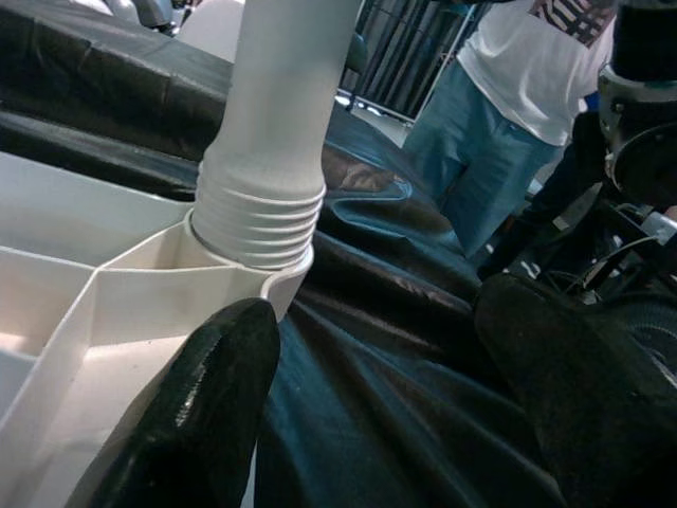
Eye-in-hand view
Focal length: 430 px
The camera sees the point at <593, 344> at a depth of 0.070 meters.
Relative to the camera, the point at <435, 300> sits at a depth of 0.259 meters.
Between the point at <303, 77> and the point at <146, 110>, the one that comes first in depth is the point at <303, 77>.
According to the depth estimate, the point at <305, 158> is 0.165 meters from the camera.
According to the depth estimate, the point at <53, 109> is 0.289 meters from the camera.
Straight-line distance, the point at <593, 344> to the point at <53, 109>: 0.344 meters.
